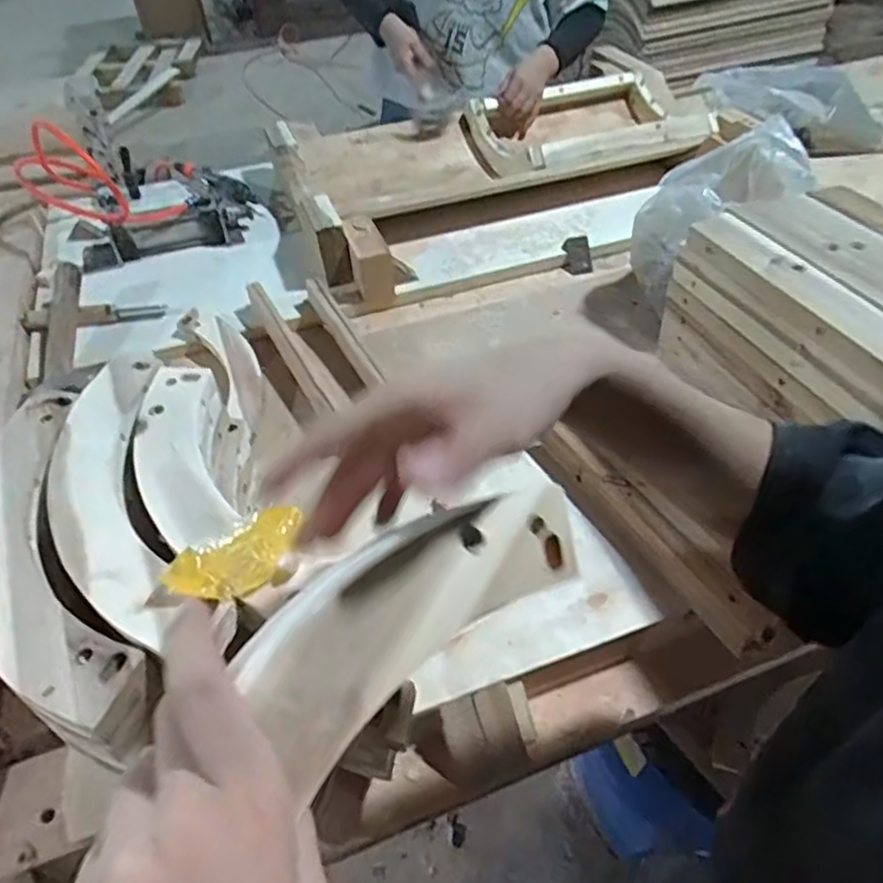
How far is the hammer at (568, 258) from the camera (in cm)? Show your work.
Edges: (400, 293), (592, 260)
Physical size across the line of sight ≈ 31.2 cm
Apparent size = sqrt((592 - 400)^2 + (293 - 260)^2) = 195 px
Focal length ≈ 660 px
Distance = focal length * physical size / apparent size = 660 * 31.2 / 195 = 105.6 cm
